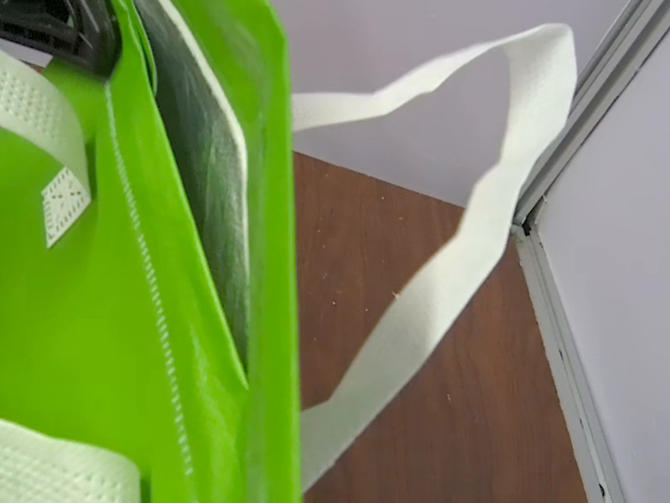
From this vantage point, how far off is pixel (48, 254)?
The depth is 15.7 centimetres.
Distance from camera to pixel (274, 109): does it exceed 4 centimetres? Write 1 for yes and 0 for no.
1
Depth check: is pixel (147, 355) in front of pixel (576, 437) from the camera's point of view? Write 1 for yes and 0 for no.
1
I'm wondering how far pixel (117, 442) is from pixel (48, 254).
Roughly 7.1 centimetres.
